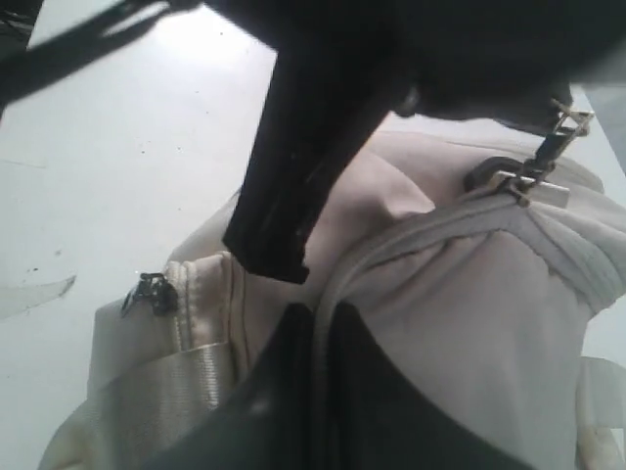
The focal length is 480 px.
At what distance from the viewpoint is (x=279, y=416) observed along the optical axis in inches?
2.89

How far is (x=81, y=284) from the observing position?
1.103ft

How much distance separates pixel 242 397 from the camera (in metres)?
0.078

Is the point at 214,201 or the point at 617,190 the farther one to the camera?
the point at 617,190

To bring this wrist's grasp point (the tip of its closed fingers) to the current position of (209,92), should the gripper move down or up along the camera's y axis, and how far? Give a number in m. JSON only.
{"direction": "up", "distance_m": 0.156}

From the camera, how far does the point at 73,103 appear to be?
41.1 centimetres

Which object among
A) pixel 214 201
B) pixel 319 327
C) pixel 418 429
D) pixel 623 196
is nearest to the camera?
pixel 418 429

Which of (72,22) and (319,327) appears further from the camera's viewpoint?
(72,22)

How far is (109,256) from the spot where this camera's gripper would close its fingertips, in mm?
278

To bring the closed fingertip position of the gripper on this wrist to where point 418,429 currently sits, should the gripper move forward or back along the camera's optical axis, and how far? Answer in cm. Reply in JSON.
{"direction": "back", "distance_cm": 5.3}

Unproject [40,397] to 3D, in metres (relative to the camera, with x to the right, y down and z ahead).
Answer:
(-0.163, 0.109, 0.293)

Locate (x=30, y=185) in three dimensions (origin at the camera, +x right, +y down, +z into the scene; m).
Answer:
(-0.207, -0.022, 0.359)

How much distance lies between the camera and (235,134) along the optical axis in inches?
18.31

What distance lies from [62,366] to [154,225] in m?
0.119

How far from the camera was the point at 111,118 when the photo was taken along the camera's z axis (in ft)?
1.373

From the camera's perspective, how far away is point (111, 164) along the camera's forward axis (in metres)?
0.395

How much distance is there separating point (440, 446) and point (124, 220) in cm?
35.1

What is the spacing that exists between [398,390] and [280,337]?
0.029m

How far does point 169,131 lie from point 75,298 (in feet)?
0.564

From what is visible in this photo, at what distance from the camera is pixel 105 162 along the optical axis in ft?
1.293

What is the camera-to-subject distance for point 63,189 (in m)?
0.367

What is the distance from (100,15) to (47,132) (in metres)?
0.156

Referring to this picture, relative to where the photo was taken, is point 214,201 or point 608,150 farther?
point 608,150

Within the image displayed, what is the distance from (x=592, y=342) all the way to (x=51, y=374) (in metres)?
0.508

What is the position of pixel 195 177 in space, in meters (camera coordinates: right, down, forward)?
(-0.102, -0.033, 0.421)

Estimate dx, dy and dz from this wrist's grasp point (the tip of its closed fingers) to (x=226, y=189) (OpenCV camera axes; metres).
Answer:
(-0.077, -0.057, 0.307)

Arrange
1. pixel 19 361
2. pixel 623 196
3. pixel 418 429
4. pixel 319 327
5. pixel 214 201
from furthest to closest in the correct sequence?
pixel 623 196 > pixel 214 201 > pixel 19 361 > pixel 319 327 > pixel 418 429
